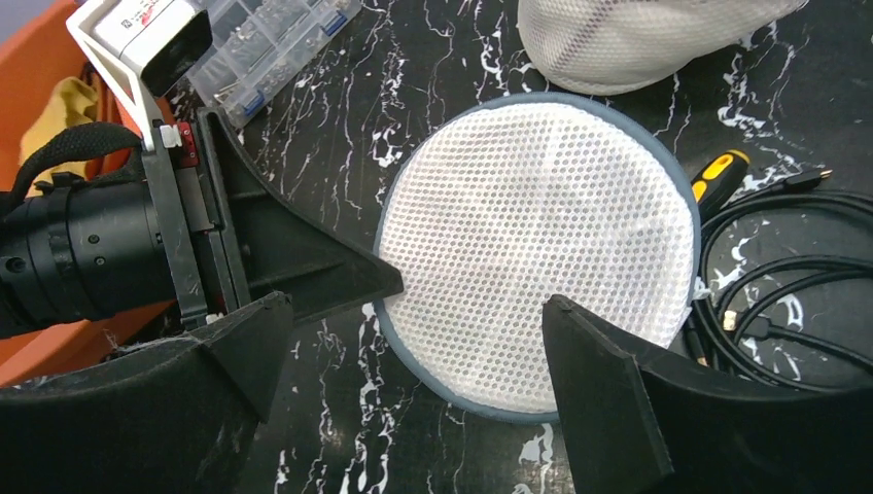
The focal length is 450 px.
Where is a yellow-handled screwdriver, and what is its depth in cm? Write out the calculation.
Location: (717, 182)
Opposite edges: (702, 169), (732, 195)
Span in pixels = sqrt((732 - 702)**2 + (195 - 169)**2) = 40 px
Physical span ~ 2.6 cm
Distance from the camera = focal length * physical span / span in pixels = 450 * 2.6 / 40 = 29.2 cm
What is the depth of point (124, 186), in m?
0.19
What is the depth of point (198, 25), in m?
0.20
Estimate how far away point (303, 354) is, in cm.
40.4
